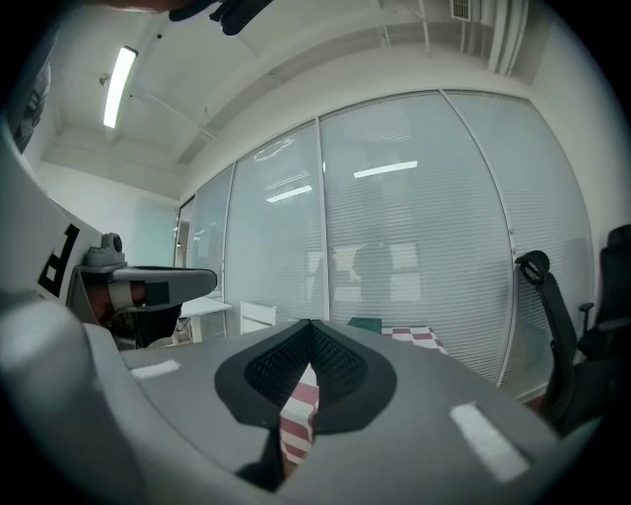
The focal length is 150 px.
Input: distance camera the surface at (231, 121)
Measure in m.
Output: 1.74 metres or so.
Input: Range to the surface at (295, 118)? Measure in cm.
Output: The depth is 112 centimetres.
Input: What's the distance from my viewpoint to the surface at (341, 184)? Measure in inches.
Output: Around 34 inches.
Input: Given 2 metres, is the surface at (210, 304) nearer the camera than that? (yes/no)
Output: yes
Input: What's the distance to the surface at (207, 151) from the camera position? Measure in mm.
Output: 1953 millimetres from the camera.
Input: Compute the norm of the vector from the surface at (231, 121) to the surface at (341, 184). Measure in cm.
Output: That's roughly 238 centimetres.
